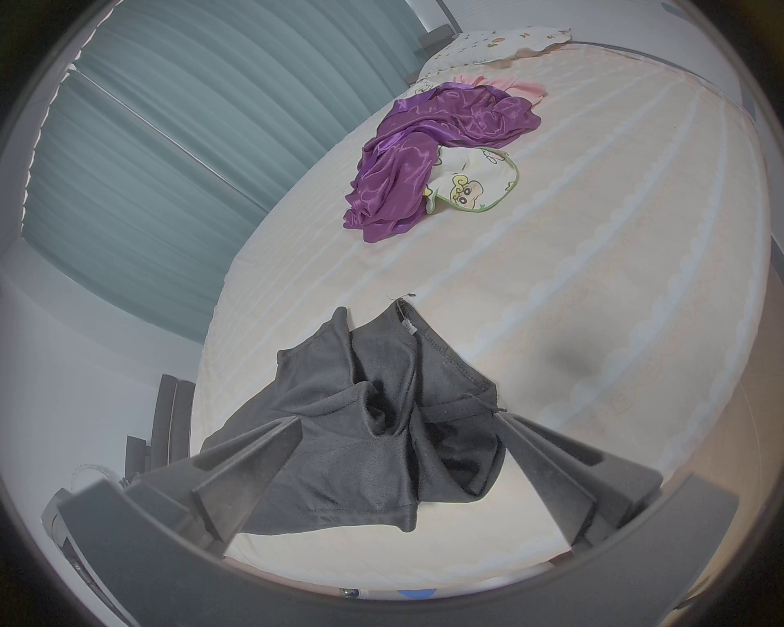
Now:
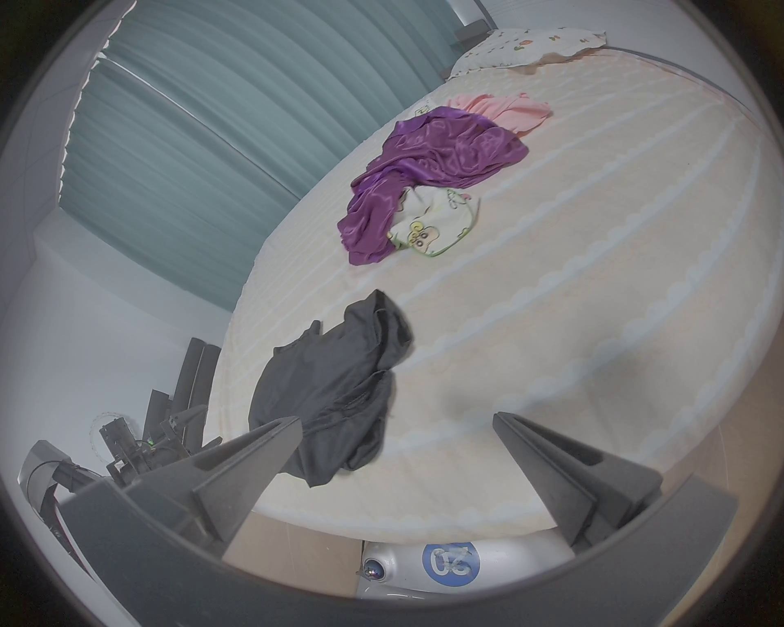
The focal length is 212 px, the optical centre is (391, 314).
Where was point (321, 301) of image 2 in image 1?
[332, 290]
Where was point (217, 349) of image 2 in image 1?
[191, 384]
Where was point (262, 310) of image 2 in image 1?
[243, 325]
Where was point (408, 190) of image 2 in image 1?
[440, 146]
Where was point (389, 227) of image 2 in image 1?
[426, 183]
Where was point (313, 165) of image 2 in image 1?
[282, 177]
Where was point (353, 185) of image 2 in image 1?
[366, 150]
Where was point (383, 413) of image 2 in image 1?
[494, 400]
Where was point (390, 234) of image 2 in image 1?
[428, 191]
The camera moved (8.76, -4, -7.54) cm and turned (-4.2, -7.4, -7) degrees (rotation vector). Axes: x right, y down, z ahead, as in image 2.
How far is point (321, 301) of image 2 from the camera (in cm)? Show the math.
Match in image 1: (332, 290)
Lens distortion: small
Without the rotation = (332, 290) rotated by (4.2, 7.4, 7) degrees = (364, 270)
Disparity in x = 364 − 321 = 43 px
Pixels from centre = 364 − 391 = -27 px
Depth = (focal length × move right − pixels from centre × move ahead) ÷ disparity = (212 × 8.76 − (-27) × (-7.54)) ÷ 43 = (1857.12 − 203.58) ÷ 43 = 1653.54 ÷ 43 = 38.5 cm
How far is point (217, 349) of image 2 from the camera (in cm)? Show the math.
Match in image 1: (191, 384)
Lens distortion: too large to triangulate
Depth by eye ≈ 183.8 cm
